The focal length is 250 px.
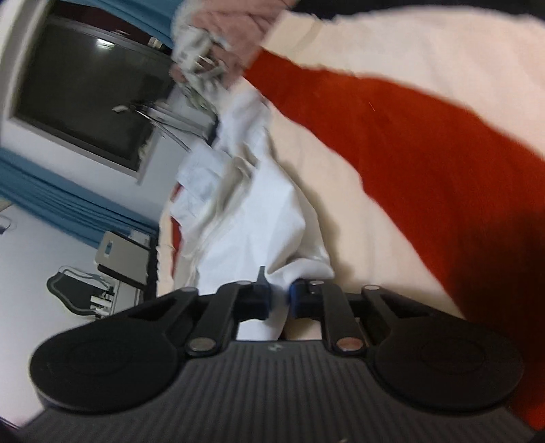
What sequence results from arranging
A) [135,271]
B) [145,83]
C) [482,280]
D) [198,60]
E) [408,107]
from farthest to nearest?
1. [145,83]
2. [135,271]
3. [198,60]
4. [408,107]
5. [482,280]

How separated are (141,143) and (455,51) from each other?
6.598 feet

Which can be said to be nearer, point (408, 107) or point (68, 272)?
point (408, 107)

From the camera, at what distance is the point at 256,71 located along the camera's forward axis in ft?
1.627

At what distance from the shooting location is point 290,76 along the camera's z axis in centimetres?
35.4

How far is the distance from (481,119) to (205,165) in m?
0.326

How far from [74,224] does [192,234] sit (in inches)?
83.83

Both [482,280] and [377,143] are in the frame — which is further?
[377,143]

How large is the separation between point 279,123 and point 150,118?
1300mm

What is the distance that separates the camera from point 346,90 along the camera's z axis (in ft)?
0.744

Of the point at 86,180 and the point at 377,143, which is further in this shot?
the point at 86,180

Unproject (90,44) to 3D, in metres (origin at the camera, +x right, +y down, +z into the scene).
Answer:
(-1.374, -1.224, 1.159)

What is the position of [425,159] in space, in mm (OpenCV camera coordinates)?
(88, -31, 130)

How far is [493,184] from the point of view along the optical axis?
9.0 centimetres

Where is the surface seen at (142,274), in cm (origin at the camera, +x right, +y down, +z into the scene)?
(-79.5, 36.9, 131.2)

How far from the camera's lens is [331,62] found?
27.9 cm

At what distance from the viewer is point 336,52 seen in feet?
0.922

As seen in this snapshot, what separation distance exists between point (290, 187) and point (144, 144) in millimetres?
1917

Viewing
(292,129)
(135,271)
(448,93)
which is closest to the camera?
(448,93)

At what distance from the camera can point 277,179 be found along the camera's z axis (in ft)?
0.604

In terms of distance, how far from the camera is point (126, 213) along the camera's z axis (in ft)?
5.962

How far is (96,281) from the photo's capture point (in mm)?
1585

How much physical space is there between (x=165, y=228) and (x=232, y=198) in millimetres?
487
